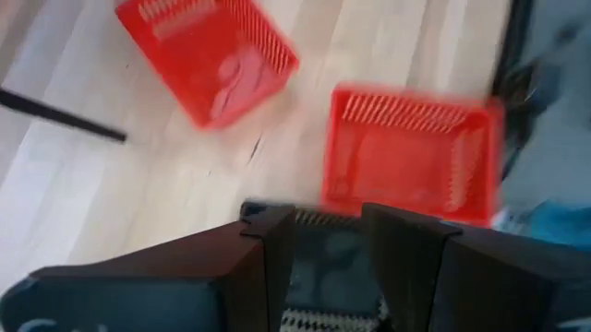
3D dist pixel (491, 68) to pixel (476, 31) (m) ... 0.049
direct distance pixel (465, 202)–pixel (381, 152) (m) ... 0.097
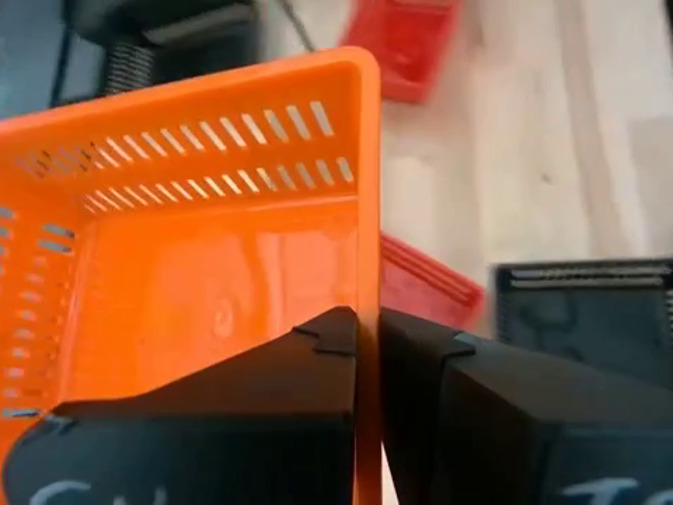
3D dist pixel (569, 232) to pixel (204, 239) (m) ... 0.372
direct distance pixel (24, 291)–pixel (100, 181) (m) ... 0.060
